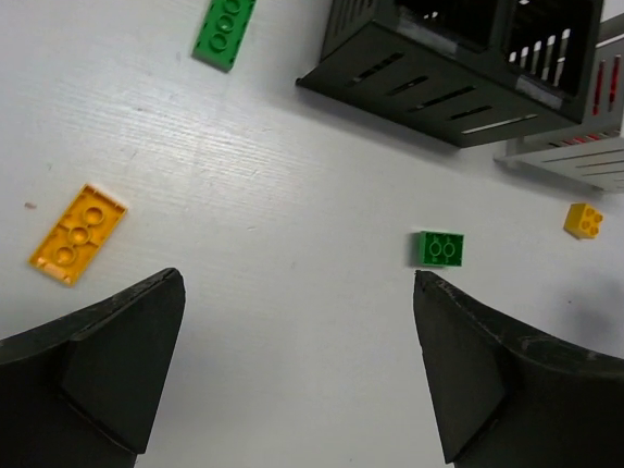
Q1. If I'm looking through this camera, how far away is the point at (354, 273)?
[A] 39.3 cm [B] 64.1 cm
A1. [A]

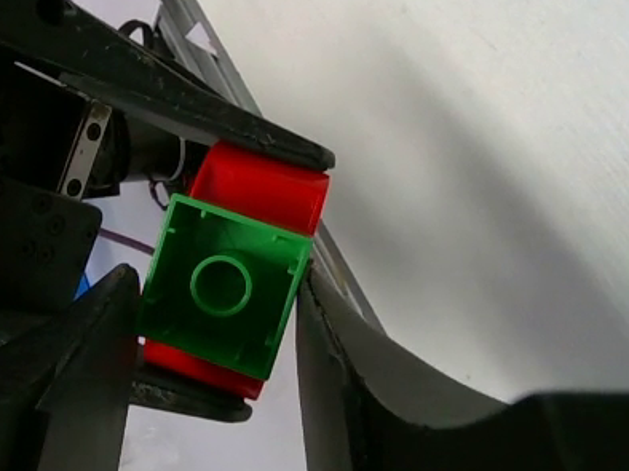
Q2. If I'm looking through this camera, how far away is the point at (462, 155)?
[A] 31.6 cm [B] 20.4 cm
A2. [A]

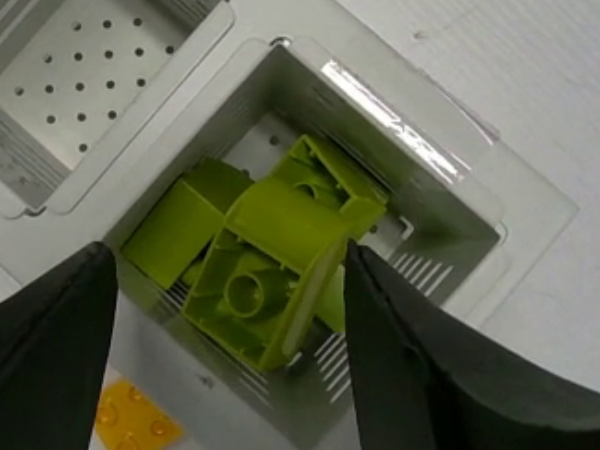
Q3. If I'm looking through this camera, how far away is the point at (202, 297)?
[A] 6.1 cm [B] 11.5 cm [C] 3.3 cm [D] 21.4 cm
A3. [D]

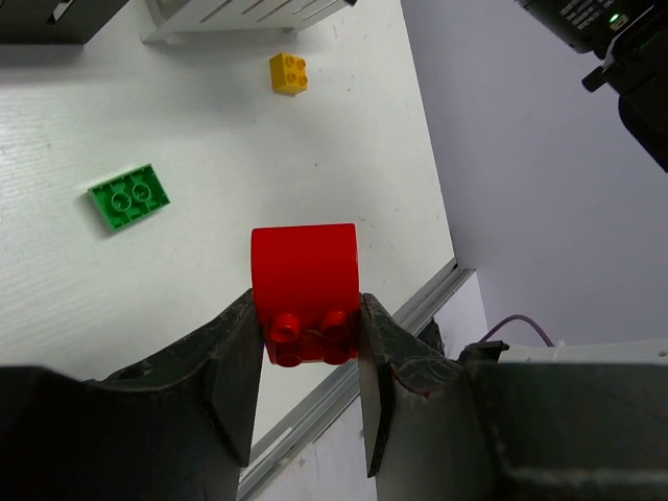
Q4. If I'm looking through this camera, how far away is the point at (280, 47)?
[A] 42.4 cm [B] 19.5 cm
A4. [A]

